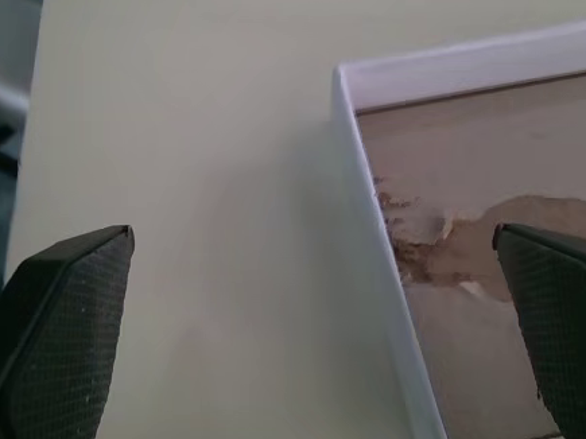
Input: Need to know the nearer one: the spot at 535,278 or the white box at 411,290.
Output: The spot at 535,278
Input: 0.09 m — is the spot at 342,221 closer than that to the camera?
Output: No
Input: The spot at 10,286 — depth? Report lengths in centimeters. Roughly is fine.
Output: Approx. 7 cm
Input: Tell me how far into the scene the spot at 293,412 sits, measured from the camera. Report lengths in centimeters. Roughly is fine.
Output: Approx. 12 cm
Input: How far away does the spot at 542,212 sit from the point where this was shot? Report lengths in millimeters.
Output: Approx. 141 mm
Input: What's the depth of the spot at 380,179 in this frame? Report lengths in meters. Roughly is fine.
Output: Approx. 0.15 m
